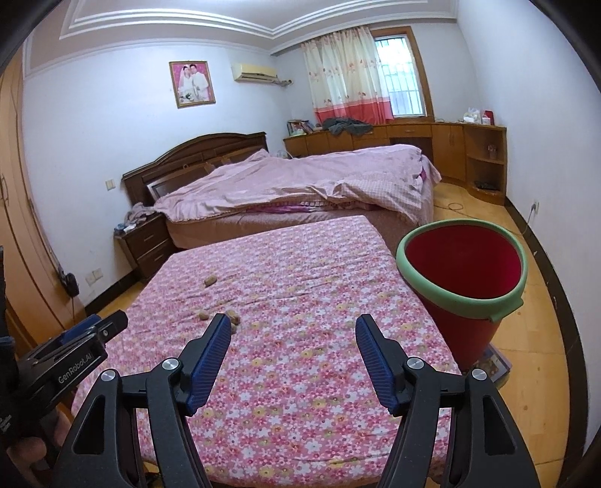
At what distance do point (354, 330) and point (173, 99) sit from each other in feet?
9.067

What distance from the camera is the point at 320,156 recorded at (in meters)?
2.281

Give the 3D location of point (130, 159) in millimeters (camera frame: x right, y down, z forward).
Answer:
(-1545, -914, 1635)

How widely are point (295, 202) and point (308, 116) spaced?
310.6cm

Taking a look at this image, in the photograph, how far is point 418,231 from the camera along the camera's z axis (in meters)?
0.404

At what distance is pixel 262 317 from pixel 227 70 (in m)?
3.371

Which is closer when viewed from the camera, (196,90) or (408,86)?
(196,90)

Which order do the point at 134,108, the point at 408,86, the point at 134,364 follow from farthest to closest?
the point at 408,86, the point at 134,108, the point at 134,364

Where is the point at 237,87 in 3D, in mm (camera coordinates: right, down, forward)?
(-796, -2330, 2492)

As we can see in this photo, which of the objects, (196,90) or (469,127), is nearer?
(469,127)

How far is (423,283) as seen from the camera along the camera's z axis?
281 millimetres

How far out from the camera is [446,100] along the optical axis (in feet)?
6.911

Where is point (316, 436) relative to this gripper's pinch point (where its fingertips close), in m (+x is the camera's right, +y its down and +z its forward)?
(0.018, 0.125, 0.034)

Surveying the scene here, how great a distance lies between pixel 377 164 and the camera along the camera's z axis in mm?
1338

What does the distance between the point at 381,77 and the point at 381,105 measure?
17.49 inches

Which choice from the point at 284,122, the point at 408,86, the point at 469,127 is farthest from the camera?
the point at 284,122

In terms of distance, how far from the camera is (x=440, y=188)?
2.299m

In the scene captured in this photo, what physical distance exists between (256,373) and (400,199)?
0.767 meters

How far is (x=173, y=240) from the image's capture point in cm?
177.1

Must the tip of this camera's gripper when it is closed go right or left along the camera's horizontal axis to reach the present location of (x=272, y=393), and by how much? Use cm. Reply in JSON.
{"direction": "left", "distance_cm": 2.5}

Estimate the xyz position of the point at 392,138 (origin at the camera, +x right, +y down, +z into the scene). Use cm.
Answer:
(129.3, -157.8, 260.4)

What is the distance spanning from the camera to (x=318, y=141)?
125.28 inches

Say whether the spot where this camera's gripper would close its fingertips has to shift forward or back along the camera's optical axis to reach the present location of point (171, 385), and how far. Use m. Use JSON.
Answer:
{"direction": "back", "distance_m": 0.066}

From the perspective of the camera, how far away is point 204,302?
389 mm

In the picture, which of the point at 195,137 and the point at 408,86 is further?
the point at 408,86

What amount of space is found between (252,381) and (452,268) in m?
0.457

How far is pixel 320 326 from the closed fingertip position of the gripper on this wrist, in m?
0.170
